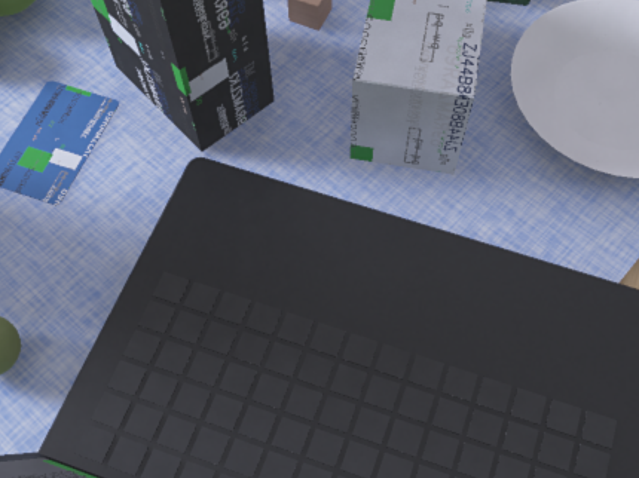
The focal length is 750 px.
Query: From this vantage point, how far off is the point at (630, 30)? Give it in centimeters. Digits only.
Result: 51.8
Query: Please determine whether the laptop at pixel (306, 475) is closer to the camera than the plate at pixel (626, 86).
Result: Yes
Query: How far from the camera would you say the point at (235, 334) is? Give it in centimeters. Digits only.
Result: 41.6
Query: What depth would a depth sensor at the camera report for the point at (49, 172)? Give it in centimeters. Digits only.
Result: 48.3
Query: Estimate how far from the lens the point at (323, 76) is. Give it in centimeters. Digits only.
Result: 51.8
